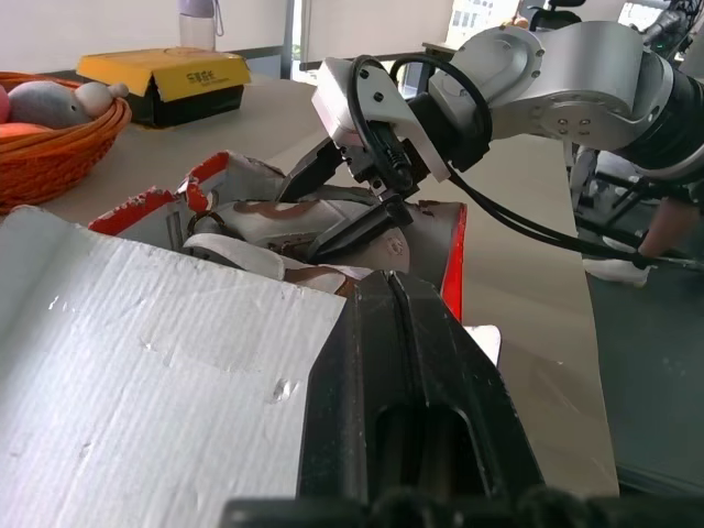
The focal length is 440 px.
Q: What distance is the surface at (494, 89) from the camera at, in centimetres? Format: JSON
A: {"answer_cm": 26.3}
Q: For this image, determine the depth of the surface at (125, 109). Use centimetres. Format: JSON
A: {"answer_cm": 41.4}
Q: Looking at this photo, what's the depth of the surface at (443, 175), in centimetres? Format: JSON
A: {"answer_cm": 26.9}
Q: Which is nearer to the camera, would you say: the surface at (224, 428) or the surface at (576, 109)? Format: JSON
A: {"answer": "surface at (224, 428)"}
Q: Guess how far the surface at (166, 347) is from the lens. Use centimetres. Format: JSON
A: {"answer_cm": 13.2}
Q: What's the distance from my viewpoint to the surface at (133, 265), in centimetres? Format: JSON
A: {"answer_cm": 14.2}
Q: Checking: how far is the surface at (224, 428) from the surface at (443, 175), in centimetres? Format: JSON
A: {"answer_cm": 20.2}
